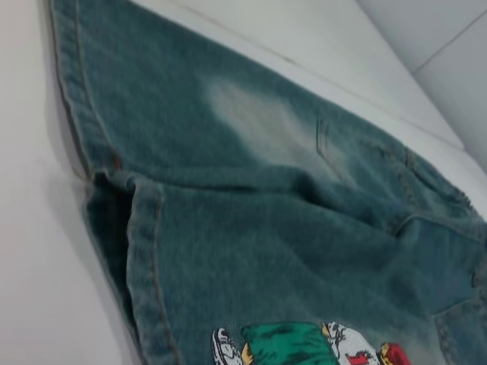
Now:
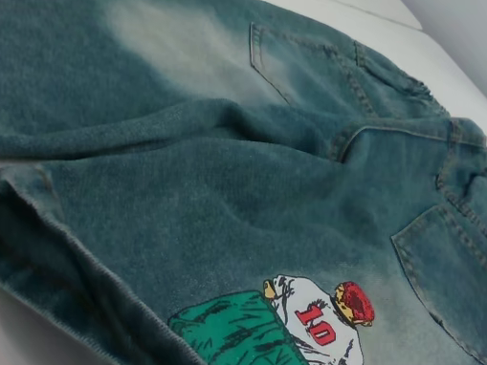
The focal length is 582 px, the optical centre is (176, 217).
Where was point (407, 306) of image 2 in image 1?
out of view
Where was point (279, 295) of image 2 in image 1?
[333, 337]
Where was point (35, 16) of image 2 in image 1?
[155, 84]
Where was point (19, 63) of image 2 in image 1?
[143, 116]
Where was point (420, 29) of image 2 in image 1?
[462, 148]
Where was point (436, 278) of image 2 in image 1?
[469, 359]
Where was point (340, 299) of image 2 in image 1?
[384, 355]
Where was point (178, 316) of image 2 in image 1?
[250, 328]
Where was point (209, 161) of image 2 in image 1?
[284, 215]
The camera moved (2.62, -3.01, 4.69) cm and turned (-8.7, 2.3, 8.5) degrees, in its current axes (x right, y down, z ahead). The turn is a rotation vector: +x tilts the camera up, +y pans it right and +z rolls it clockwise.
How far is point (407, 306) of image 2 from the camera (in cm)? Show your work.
Match in image 1: out of view, so can't triangulate
Depth ~ 30.2 cm
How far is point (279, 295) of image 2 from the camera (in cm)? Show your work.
Match in image 1: (333, 337)
Lens distortion: small
With the camera's turn undone = (333, 337) rotated by (8.7, -2.3, -8.5) degrees = (315, 225)
Parallax in y = 225 - 295 = -70 px
Pixels from centre = 225 - 217 = 8 px
Depth = (focal length * move down - pixels from centre * move ahead) / parallax = (582 * (-3.01) - 8 * 4.69) / (-70) = (-1751.82 - 37.52) / (-70) = -1789.34 / (-70) = 25.6 cm
